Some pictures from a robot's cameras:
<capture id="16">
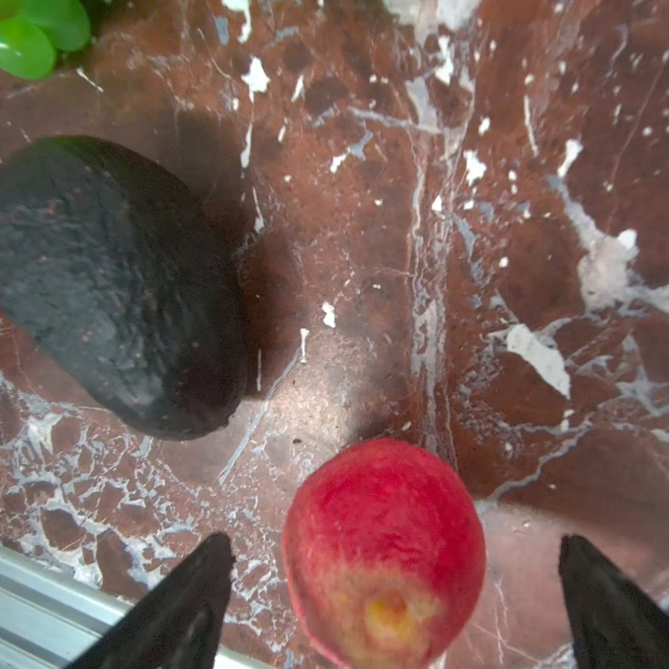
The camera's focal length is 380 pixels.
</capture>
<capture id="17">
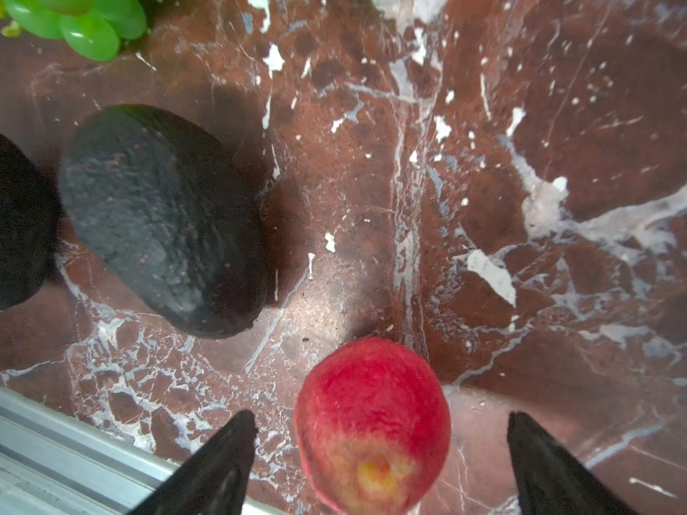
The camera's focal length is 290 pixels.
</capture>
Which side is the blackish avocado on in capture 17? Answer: left
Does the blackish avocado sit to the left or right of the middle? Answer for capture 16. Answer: left
